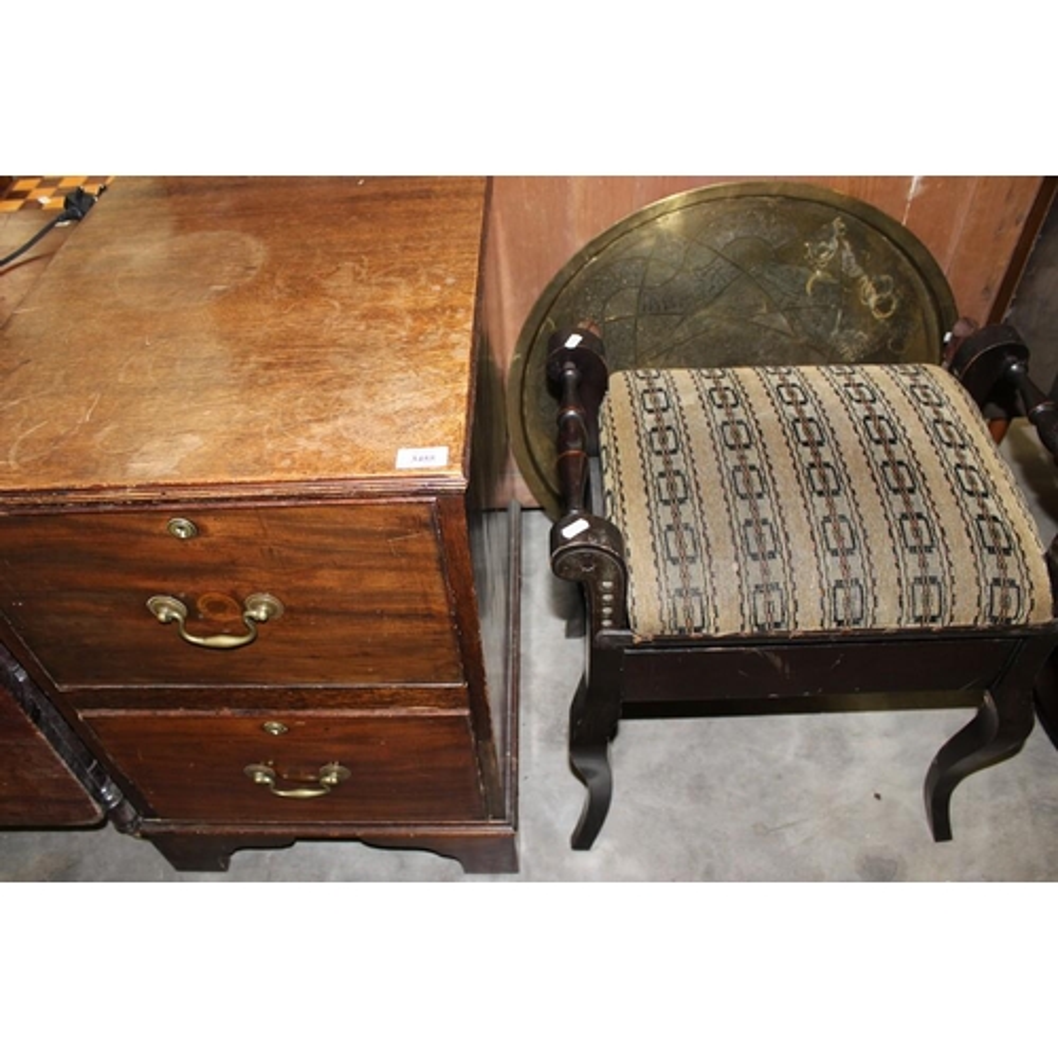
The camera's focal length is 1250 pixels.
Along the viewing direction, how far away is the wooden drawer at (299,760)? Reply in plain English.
1.41 meters or so.
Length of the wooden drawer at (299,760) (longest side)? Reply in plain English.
It's about 0.42 meters long.
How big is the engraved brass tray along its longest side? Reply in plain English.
I'd say 0.56 meters.
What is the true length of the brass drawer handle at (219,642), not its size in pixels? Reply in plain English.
I'd guess 0.13 meters.
